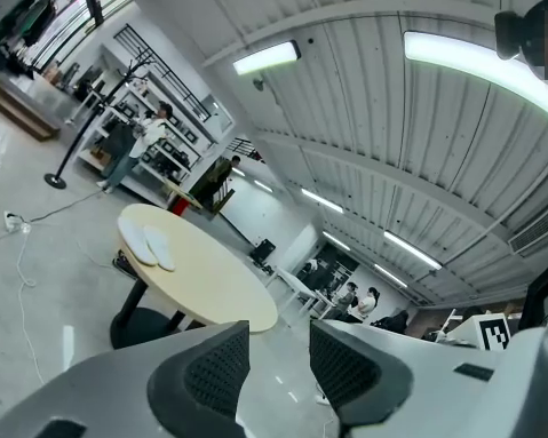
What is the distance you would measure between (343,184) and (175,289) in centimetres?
383.7

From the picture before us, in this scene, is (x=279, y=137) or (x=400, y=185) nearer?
(x=400, y=185)

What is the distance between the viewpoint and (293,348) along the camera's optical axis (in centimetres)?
227.6

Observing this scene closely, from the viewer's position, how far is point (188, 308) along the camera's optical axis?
467mm

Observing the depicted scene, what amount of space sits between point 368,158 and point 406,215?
137.7 centimetres

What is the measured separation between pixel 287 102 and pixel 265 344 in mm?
3795

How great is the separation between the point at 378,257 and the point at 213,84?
665.4 centimetres

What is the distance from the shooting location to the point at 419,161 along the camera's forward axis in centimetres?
176.5

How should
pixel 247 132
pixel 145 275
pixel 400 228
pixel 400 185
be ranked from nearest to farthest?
pixel 145 275
pixel 400 185
pixel 400 228
pixel 247 132

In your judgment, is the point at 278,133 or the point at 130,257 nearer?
the point at 130,257

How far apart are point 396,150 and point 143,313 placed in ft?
10.72

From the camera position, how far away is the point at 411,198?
7.702ft

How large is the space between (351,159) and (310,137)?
1.01m

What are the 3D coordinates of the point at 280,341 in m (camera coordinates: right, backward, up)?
(0.093, -2.259, -1.870)

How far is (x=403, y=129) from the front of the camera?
5.380 feet

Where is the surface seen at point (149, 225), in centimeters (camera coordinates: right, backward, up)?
(-56.6, -69.5, -2.0)

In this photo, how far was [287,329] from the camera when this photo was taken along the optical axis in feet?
9.24

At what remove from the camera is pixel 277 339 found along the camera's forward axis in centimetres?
226.4

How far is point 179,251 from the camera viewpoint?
2.541 ft

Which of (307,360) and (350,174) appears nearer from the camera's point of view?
(307,360)

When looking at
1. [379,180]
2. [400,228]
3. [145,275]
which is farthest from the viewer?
[400,228]

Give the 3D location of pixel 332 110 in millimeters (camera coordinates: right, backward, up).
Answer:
(814, -2231, 1579)

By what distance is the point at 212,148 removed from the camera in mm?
3831
